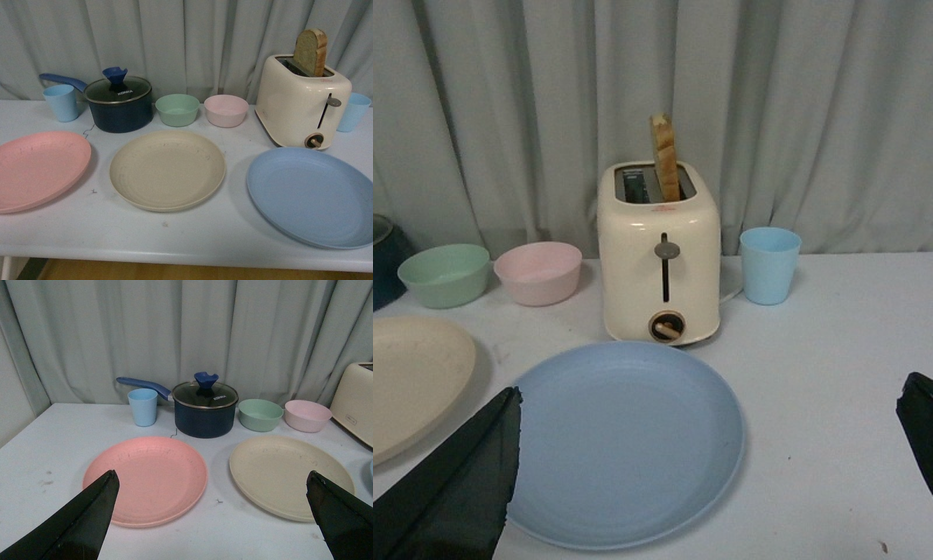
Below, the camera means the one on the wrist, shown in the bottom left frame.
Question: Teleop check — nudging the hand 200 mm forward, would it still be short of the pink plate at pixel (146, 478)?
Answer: Yes

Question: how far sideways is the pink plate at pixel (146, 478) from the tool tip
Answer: Probably 87 mm left.

